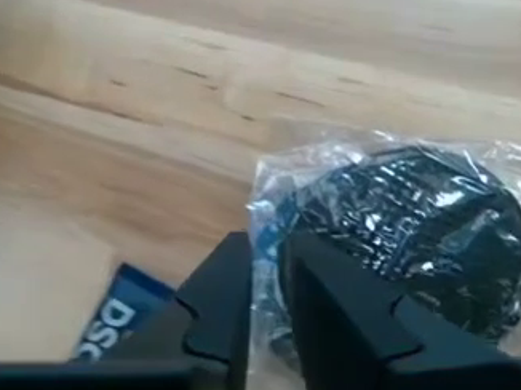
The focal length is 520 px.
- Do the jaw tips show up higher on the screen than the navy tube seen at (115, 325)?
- Yes.
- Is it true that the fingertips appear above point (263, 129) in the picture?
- No.
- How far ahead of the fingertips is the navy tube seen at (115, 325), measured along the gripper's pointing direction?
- Estimated 2.0 inches.
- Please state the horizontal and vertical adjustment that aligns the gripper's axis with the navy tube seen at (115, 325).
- The gripper should go 1.9 inches left and 2.4 inches down.
